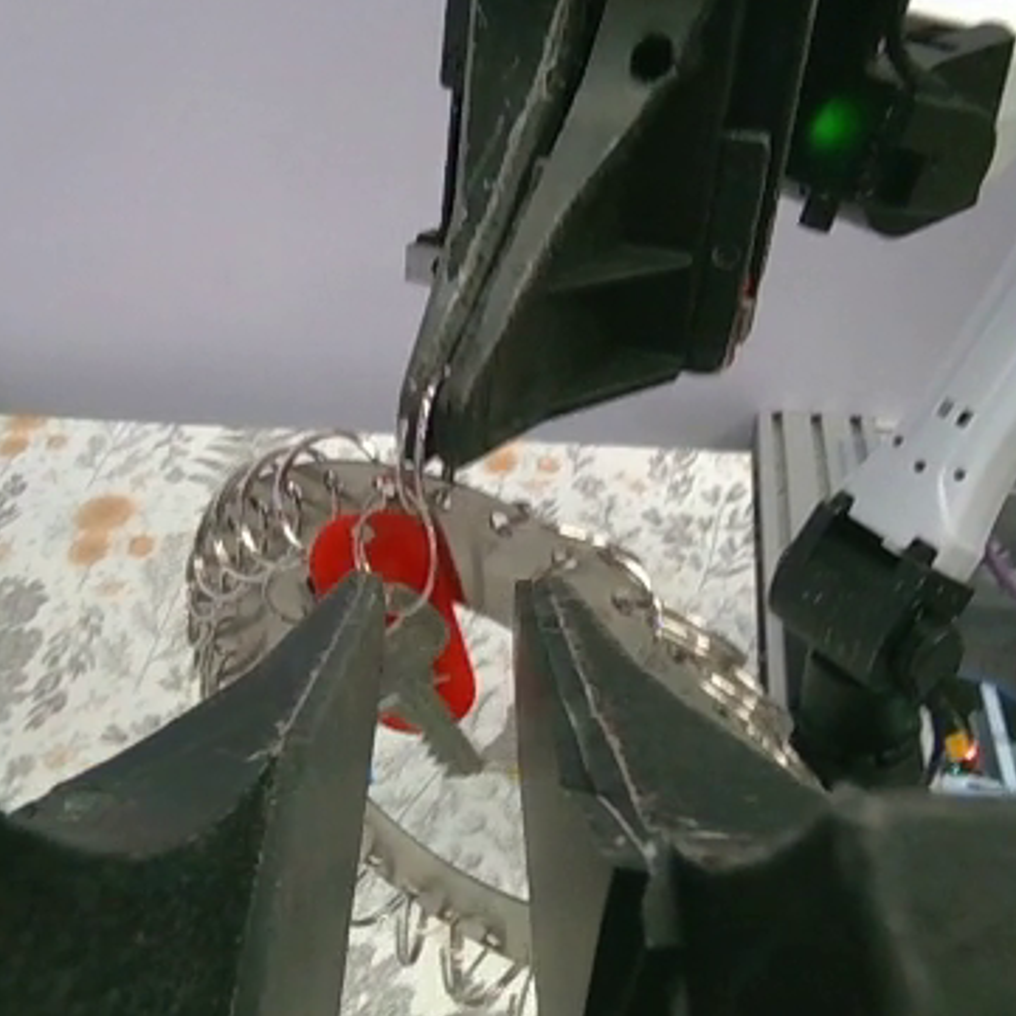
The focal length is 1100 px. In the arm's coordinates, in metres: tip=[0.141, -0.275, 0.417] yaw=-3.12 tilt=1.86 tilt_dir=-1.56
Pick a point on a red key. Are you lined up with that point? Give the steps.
Red key: pixel (395, 547)
Where the gripper would land if lowered vertically: below the picture
Offset right in the picture ≈ -0.008 m
Offset up in the picture ≈ 0.019 m
Picture right, in the arm's axes = (cos(yaw), sin(yaw)) = (cos(-3.12), sin(-3.12)) = (-1.000, -0.022)
Picture up, in the arm's axes = (-sin(yaw), cos(yaw)) = (0.022, -1.000)
Move = offset right × picture right + offset up × picture up = -0.008 × (-1.000, -0.022) + 0.019 × (0.022, -1.000) = (0.008, -0.019) m
New position = tip + move = (0.141, -0.275) + (0.008, -0.019) = (0.149, -0.294) m
Distance to move = √(0.008² + (-0.019)²) = 0.021 m
Lined up (within 0.02 m)? 0.021 ≥ 0.02, so no
